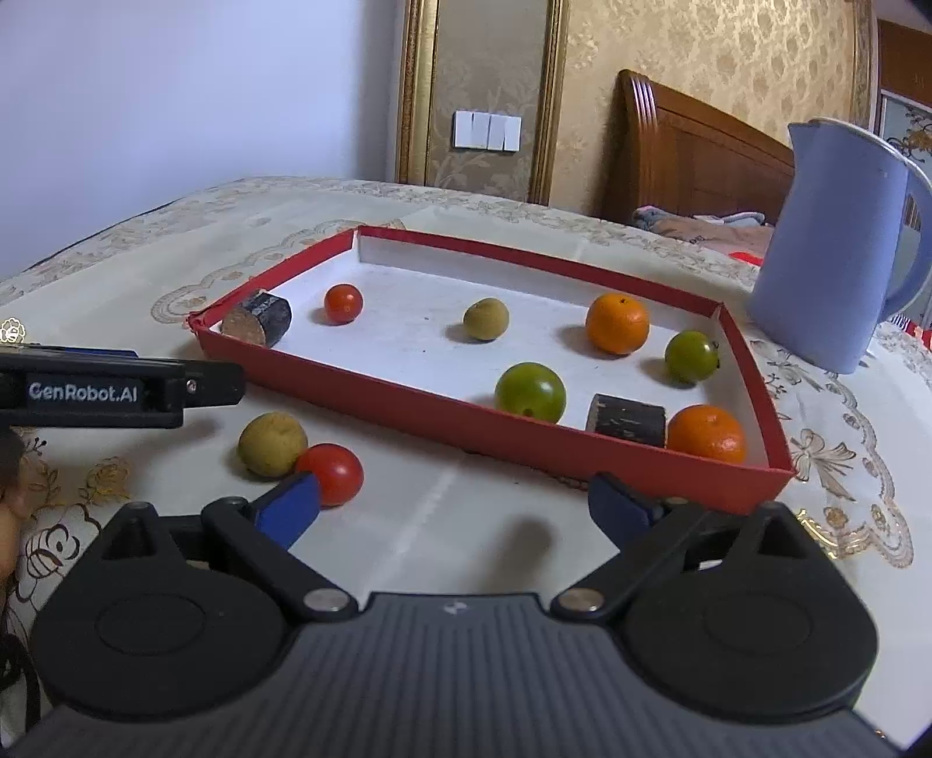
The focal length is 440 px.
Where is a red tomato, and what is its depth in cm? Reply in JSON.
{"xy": [338, 469], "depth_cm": 15.8}
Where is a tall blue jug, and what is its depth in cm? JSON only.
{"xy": [820, 295], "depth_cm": 28.7}
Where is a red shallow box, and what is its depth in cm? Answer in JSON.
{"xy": [406, 369], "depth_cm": 24.7}
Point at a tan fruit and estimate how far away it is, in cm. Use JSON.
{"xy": [273, 441], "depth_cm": 16.2}
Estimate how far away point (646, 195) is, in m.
1.067
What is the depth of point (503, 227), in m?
0.502
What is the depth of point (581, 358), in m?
0.269
